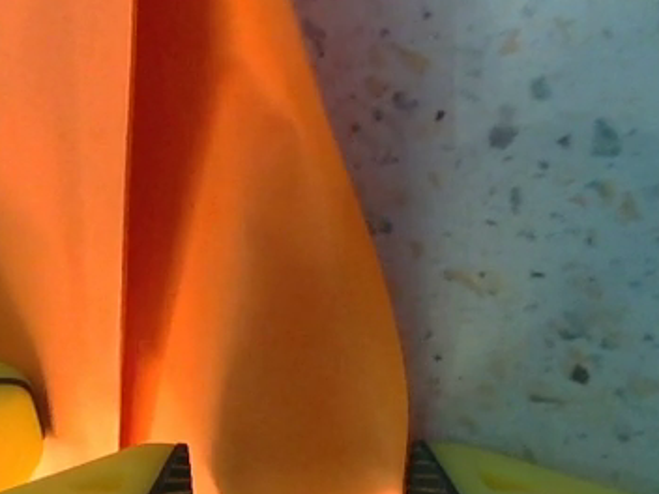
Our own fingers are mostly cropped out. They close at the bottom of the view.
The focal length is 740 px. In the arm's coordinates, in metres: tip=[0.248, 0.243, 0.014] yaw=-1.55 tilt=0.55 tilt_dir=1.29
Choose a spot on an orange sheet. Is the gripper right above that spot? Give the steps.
Orange sheet: pixel (150, 242)
Spot straight below the gripper: (311, 466)
Error right in the image: about -0.025 m
Error up in the image: about 0.027 m
Image right, in the arm's axes = (cos(yaw), sin(yaw)) = (cos(-1.55), sin(-1.55)) = (0.021, -1.000)
Image up, in the arm's axes = (-sin(yaw), cos(yaw)) = (1.000, 0.021)
Move = error right * image right + error up * image up = -0.025 * (0.021, -1.000) + 0.027 * (1.000, 0.021) = (0.026, 0.026) m
Goal = tip + move = (0.248, 0.243) + (0.026, 0.026) = (0.274, 0.269) m
Length of the move = sqrt(0.026^2 + 0.026^2) = 0.037 m
Lined up (within 0.02 m)? 0.037 >= 0.02, so no
